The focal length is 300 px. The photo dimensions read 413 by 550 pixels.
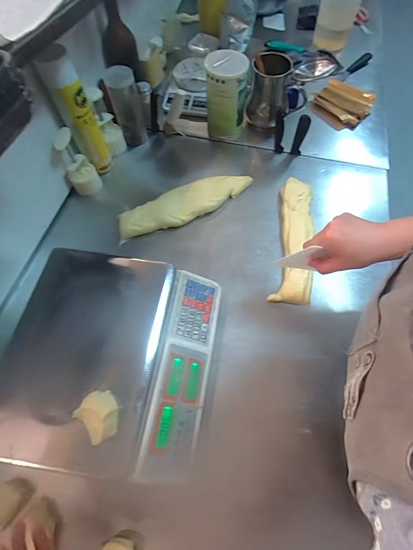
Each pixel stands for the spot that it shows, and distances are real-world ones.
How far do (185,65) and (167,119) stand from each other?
0.143 metres

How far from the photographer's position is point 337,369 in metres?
0.579

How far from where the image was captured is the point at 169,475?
48.8cm

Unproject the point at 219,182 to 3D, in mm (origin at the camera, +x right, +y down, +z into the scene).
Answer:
(34, -233, 733)

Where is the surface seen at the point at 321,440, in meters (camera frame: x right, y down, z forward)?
(0.201, 0.285, 0.546)

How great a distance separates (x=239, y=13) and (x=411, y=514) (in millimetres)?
911

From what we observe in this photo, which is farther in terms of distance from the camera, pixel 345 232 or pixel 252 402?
pixel 252 402

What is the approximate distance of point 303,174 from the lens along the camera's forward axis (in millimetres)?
742

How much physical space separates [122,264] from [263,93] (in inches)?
20.83

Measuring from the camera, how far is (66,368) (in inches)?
19.93

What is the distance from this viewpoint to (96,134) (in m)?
0.667

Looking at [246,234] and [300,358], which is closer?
[300,358]

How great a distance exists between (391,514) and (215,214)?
0.607 m

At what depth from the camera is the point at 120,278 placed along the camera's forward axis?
1.861 ft

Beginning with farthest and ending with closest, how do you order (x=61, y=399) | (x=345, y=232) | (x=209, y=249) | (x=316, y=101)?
1. (x=316, y=101)
2. (x=209, y=249)
3. (x=61, y=399)
4. (x=345, y=232)

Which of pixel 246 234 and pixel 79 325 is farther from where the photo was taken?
pixel 246 234

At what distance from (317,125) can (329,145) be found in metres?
0.062

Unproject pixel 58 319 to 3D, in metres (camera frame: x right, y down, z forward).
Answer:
(-0.250, 0.073, 0.539)

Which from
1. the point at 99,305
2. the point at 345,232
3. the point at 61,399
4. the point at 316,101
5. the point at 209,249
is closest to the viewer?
the point at 345,232

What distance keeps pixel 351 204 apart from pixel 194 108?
500mm

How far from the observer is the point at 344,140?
0.779 m

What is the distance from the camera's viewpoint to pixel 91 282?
0.563m

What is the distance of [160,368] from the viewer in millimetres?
520
